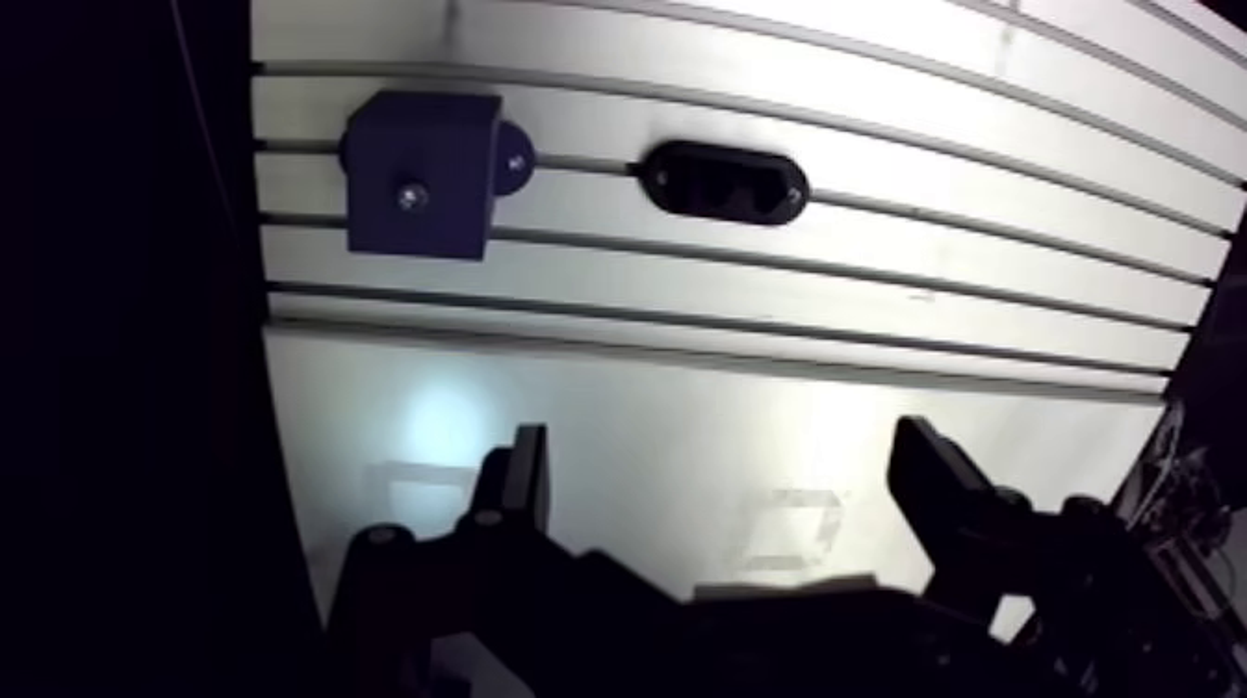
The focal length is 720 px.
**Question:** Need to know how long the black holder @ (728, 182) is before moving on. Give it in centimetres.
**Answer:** 11.0 cm

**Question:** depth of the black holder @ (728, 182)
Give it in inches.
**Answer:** 16.2 in

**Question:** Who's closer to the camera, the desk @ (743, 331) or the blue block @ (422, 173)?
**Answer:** the blue block

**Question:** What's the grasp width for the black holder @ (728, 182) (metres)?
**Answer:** 0.045 m

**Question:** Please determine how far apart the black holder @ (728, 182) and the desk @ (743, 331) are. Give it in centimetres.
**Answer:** 11.6 cm

